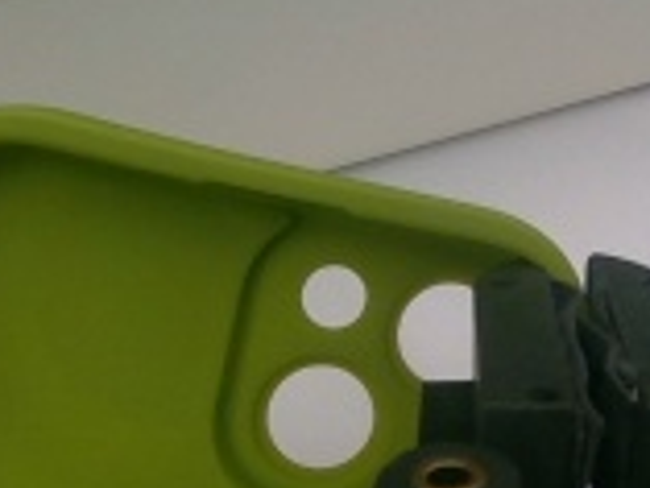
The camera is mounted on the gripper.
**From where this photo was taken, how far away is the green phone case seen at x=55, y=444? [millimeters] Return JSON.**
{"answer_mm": 100}

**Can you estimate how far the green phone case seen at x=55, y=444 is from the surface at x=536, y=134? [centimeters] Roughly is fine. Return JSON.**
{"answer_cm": 27}

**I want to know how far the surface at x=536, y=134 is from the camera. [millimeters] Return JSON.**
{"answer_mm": 336}

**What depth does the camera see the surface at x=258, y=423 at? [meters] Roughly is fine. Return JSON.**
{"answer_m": 0.10}

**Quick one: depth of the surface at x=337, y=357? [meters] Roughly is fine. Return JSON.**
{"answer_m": 0.10}

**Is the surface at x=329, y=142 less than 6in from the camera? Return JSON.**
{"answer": false}

